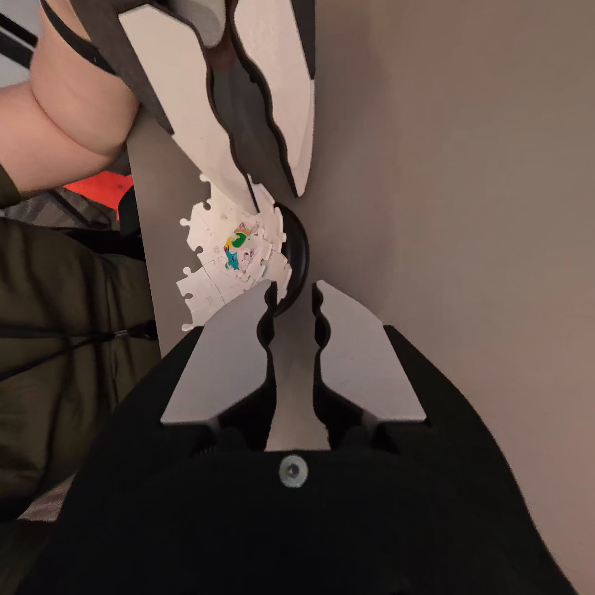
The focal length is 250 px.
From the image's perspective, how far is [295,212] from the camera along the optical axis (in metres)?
0.175

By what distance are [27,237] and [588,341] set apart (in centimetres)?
51.4

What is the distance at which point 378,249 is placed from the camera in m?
0.146

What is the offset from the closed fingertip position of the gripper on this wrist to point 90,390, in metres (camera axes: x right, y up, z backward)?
(-0.257, -0.123, -0.167)

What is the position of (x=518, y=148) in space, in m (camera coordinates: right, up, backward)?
(0.101, 0.068, -0.114)

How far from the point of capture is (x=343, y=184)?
6.20 inches

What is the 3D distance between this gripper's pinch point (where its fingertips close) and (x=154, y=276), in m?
0.191

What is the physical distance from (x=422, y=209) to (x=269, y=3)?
0.375 feet

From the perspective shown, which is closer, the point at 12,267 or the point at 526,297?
the point at 526,297

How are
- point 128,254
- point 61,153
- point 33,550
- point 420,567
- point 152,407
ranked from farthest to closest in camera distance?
point 128,254 → point 61,153 → point 33,550 → point 152,407 → point 420,567

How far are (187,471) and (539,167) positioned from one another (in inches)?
6.69

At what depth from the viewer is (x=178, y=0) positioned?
11.3 cm

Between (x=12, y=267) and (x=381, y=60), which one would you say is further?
(x=12, y=267)

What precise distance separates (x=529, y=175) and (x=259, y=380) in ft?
0.476

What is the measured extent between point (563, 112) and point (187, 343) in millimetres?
180

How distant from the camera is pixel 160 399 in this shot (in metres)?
0.068

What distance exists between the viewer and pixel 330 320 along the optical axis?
0.098m

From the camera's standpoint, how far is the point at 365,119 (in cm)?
15.1

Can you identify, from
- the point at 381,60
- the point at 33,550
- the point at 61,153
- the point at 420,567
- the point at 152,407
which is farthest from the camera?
the point at 61,153

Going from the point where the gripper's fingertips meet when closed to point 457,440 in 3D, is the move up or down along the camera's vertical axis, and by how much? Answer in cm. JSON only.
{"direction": "down", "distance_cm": 4.1}

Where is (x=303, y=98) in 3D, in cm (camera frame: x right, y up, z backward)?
(0.3, 10.0, -12.5)

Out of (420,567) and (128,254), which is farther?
(128,254)

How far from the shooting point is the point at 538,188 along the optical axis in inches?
4.35

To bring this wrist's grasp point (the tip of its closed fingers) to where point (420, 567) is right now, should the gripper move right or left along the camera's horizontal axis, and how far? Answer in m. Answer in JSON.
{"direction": "right", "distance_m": 0.020}

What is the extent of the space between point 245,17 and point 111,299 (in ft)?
1.219

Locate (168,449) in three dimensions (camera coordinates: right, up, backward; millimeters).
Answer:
(-30, -35, -58)

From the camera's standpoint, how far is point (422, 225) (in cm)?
13.4
